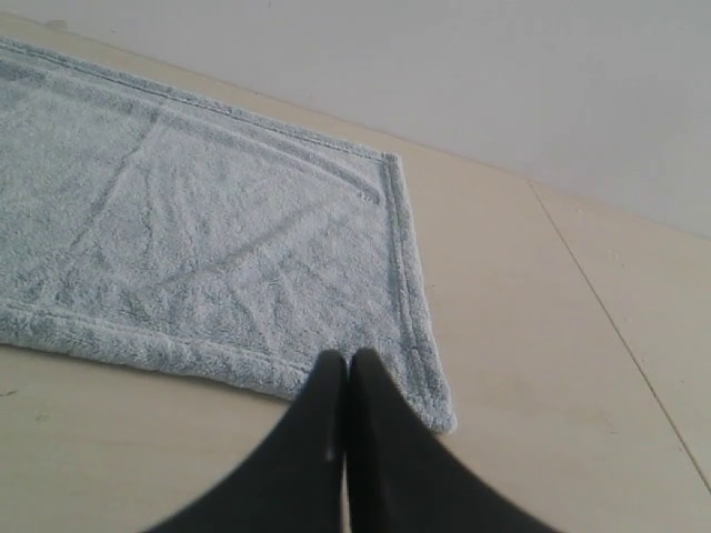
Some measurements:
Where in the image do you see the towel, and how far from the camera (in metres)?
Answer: (x=201, y=243), 0.398m
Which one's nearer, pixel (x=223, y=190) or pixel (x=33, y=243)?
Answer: pixel (x=33, y=243)
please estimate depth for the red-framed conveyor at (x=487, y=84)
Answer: I'd need a view that shows the red-framed conveyor, and this one doesn't.
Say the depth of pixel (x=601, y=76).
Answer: 0.631m
